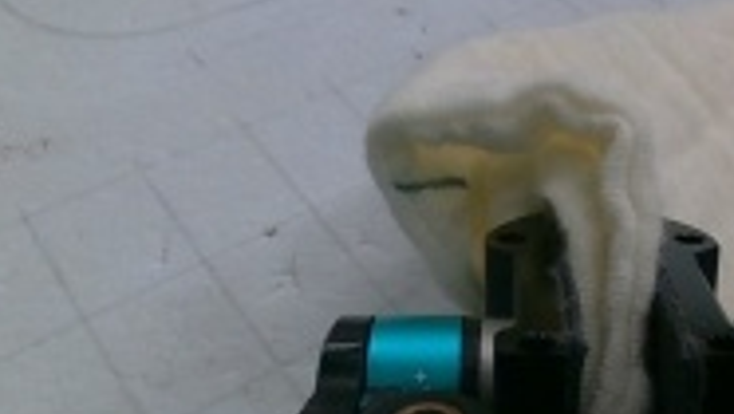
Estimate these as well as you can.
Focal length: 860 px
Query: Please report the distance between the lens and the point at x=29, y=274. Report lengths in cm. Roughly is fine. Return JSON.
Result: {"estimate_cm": 14}
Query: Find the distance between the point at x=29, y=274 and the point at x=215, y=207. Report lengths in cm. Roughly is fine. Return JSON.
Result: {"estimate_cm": 3}
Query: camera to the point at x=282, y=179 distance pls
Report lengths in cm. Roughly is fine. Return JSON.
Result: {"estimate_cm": 16}
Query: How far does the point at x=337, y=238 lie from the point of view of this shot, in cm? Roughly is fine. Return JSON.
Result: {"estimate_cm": 15}
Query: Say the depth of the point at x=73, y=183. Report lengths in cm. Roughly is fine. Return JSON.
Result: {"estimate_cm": 16}
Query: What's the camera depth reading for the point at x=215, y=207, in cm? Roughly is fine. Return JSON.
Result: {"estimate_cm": 15}
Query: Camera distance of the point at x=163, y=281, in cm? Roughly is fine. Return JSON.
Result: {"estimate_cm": 14}
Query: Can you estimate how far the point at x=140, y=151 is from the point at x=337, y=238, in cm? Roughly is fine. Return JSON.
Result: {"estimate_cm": 4}
